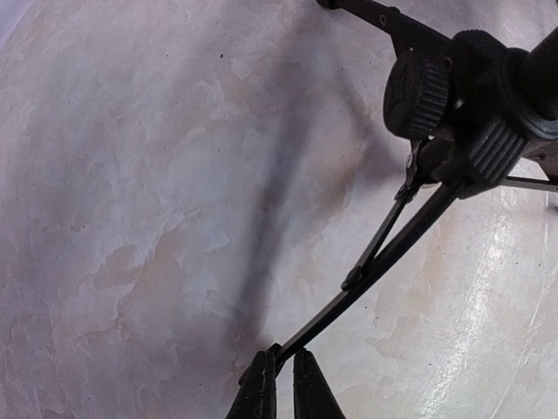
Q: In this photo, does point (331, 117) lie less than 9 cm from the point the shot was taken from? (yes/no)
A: No
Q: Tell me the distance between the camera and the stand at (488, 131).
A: ~5 cm
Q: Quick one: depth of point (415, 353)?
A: ~11 cm
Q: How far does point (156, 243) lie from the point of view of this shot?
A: ~12 cm
